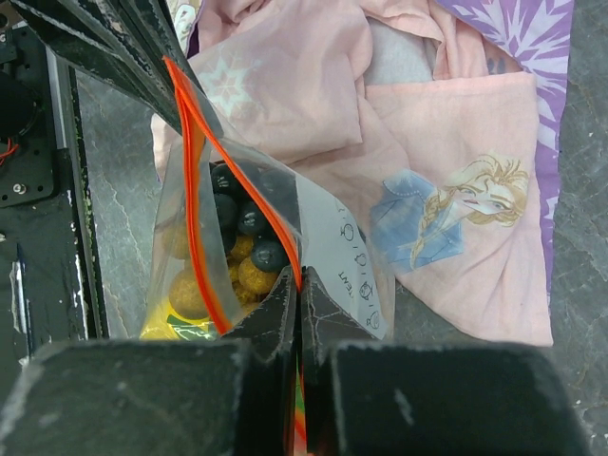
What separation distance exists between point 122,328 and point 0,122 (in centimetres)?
23.3

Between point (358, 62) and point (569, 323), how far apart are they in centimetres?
29.4

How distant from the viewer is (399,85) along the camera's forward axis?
347 millimetres

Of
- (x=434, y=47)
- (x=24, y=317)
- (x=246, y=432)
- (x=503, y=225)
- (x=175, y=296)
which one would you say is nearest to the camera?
(x=246, y=432)

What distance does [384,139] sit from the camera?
1.065 ft

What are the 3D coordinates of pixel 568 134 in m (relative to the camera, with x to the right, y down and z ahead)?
(0.243, -0.087, 0.337)

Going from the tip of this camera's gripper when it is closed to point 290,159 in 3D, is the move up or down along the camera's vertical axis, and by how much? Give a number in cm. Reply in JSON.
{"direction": "up", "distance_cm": 7.7}

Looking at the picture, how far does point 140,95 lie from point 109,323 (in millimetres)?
290

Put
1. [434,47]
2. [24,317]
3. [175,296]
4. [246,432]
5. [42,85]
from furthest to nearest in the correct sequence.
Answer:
[42,85]
[24,317]
[434,47]
[175,296]
[246,432]

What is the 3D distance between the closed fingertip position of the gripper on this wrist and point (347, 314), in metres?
0.057

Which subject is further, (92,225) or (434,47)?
(92,225)

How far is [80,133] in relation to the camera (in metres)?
0.392

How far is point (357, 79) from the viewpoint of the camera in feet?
1.120

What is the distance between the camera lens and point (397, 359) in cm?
3.3

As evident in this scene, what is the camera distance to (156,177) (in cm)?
37.5

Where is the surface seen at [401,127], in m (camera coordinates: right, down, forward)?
(0.091, -0.094, 0.344)

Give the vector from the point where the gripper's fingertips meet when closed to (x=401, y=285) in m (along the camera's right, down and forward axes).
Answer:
(0.090, 0.034, 0.185)

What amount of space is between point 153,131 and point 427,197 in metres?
0.224

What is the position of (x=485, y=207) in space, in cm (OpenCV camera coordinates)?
(14.3, -1.7, 29.0)

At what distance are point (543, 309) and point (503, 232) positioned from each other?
0.081m

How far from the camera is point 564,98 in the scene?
1.090 feet

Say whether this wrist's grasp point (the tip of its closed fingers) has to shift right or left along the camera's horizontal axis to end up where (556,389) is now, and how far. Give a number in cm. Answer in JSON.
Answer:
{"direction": "right", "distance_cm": 2.4}

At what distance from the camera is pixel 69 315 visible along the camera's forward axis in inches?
14.34

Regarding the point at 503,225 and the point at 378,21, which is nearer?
the point at 503,225

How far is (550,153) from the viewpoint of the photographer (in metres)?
0.333

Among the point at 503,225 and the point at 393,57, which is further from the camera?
the point at 393,57

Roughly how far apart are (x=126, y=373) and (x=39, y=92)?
47.9 cm
